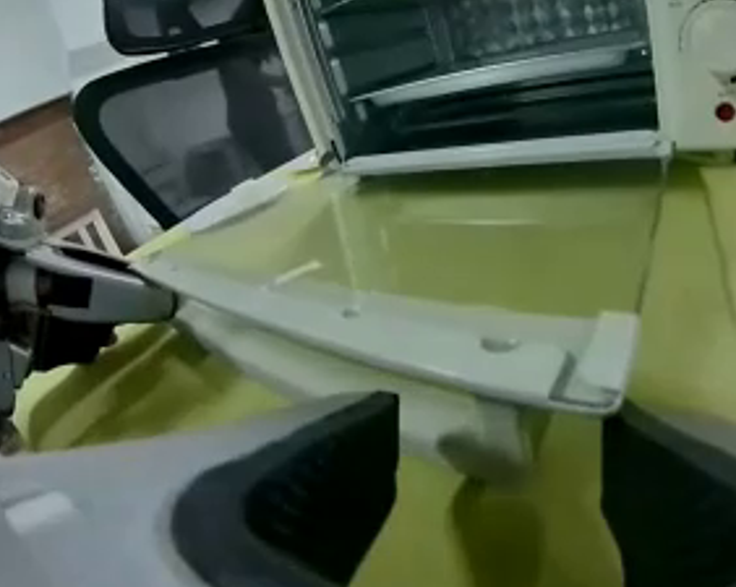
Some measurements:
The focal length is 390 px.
distance from camera to the spot at column 270, row 90 = 31 in
sensor-to-spot at column 197, row 243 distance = 18 in
distance from camera to the spot at column 452, row 84 = 13 in
camera-to-spot at column 687, row 126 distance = 7 in
depth at the spot at column 403, row 353 = 4 in
the spot at column 324, row 254 to the spot at column 612, row 470 depth separation = 9 in
